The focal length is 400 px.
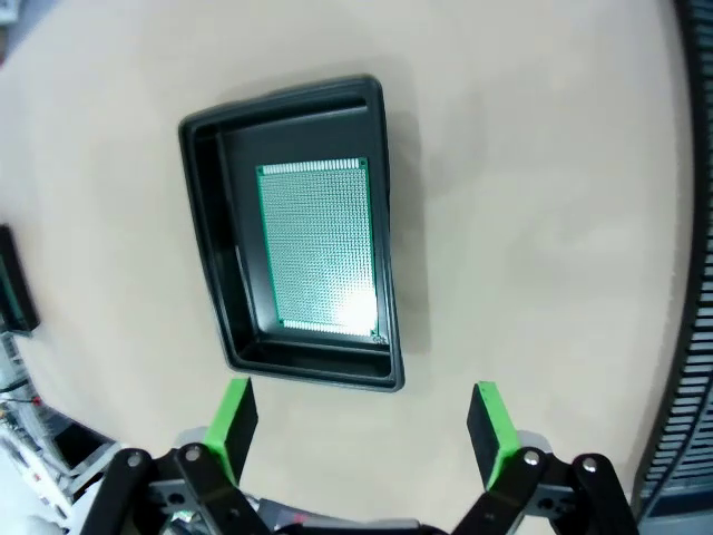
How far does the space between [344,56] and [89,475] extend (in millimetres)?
2213

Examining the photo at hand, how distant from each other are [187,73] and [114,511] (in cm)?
28.8

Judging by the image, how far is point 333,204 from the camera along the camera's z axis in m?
0.252

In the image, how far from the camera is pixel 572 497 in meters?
0.082

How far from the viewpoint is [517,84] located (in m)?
0.190

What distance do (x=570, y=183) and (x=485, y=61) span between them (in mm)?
84

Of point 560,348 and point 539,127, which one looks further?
point 560,348

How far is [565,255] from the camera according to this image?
8.41 inches

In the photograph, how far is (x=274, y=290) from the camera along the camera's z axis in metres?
0.291

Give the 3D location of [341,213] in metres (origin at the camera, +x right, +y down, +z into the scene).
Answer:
(-0.009, -0.041, 0.252)

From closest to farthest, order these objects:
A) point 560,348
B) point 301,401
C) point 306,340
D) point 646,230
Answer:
1. point 646,230
2. point 560,348
3. point 306,340
4. point 301,401

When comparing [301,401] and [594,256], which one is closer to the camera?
[594,256]

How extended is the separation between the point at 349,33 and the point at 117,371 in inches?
17.71

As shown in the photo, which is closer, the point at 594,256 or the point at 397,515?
the point at 594,256

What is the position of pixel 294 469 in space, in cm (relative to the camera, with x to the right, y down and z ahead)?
(-6.1, 19.1, 36.4)

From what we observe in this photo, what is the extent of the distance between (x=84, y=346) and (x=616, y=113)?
23.69 inches

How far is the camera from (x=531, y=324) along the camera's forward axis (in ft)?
0.771

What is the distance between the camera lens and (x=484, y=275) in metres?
0.236

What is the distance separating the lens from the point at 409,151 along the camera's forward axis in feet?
0.740

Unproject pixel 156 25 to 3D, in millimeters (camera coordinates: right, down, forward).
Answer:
(-162, -205, 248)

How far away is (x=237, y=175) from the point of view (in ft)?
0.880

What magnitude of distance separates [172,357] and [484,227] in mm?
317

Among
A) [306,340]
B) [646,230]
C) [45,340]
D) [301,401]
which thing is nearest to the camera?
[646,230]
